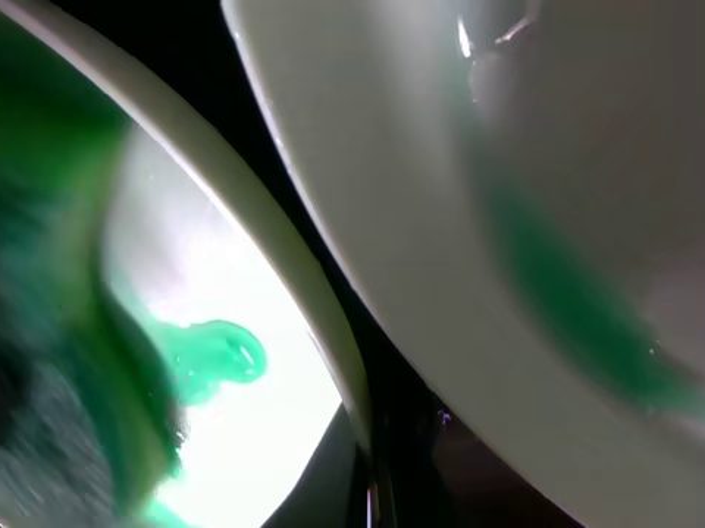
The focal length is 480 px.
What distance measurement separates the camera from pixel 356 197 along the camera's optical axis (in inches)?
3.00

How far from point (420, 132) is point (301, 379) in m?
0.060

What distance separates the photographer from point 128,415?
0.131 metres

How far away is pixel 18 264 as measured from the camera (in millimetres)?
116

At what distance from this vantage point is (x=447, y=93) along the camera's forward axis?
0.068 meters

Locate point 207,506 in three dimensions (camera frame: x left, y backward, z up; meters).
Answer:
(0.042, -0.140, -0.071)

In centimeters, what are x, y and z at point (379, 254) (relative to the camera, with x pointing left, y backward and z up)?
(-0.5, -7.9, 0.2)

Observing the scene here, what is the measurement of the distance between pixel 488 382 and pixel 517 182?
0.034 metres

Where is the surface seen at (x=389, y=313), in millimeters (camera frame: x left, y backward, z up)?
(-6, -82, -8)

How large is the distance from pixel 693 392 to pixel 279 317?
7.4cm

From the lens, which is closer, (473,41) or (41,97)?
(473,41)

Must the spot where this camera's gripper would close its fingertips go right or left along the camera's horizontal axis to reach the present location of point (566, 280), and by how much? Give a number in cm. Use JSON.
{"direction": "right", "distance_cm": 3.2}

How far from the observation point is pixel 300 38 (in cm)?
6.8

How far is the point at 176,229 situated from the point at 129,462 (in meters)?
0.080

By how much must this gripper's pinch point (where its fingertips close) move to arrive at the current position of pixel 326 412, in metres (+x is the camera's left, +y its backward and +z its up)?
(0.008, -0.011, 0.002)

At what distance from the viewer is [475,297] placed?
78 mm

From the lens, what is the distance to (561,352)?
0.079 meters

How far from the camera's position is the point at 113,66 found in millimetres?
82

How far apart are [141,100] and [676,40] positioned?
0.080 metres

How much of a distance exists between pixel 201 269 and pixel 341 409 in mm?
42

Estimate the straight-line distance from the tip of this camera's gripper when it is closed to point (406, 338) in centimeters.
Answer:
2.6

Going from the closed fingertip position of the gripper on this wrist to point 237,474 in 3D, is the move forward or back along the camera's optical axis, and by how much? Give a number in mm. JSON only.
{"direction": "forward", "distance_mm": 34}

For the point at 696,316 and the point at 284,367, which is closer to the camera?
the point at 696,316

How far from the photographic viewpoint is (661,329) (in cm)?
7.2
